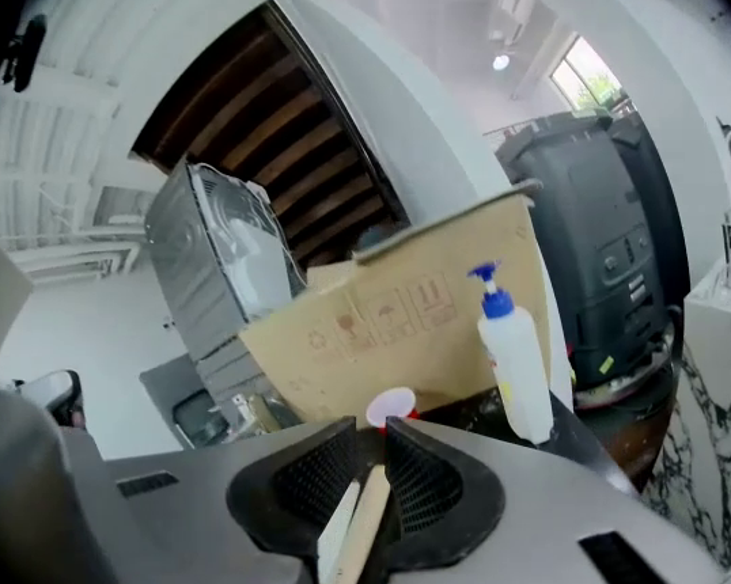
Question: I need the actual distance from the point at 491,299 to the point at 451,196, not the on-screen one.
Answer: 53.0 centimeters.

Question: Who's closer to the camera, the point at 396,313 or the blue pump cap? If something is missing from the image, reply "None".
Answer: The blue pump cap.

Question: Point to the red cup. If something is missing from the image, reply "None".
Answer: 393,405

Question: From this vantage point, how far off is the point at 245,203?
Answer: 94.1 centimeters.

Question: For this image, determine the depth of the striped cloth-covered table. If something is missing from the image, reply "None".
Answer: None

